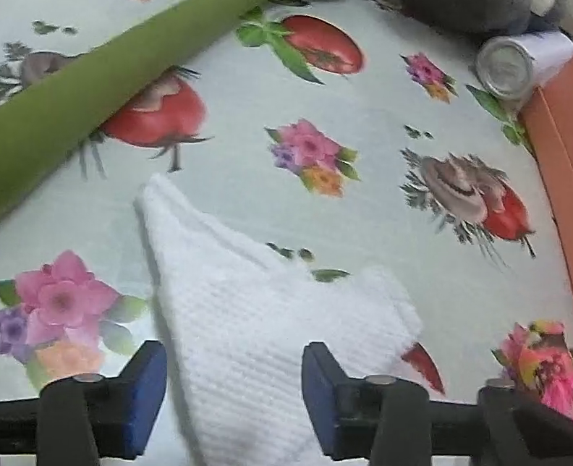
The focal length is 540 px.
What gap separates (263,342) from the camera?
21.2cm

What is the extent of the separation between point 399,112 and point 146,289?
242 mm

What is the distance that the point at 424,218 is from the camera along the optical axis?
325 millimetres

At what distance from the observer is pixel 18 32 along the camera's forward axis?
10.27 inches

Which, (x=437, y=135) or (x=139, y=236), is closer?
(x=139, y=236)

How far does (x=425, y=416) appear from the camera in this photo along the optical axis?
0.296 ft

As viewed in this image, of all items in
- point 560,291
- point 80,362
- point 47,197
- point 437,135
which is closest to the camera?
point 80,362

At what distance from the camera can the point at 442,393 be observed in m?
0.254

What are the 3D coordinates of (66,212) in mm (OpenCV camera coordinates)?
(-93, -9, 218)

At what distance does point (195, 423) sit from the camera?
0.615ft

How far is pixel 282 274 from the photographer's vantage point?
0.240 meters

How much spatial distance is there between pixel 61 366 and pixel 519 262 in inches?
11.54

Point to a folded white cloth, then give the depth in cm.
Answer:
(236, 296), 22.4 cm

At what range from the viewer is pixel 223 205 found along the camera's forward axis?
0.848 feet

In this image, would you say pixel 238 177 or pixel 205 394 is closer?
pixel 205 394

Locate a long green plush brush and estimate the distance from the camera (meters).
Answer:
(91, 85), 0.233 meters

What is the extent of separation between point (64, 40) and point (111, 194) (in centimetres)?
11.1

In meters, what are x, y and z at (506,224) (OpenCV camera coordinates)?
(0.157, -0.006, 0.365)

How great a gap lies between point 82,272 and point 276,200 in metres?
0.108
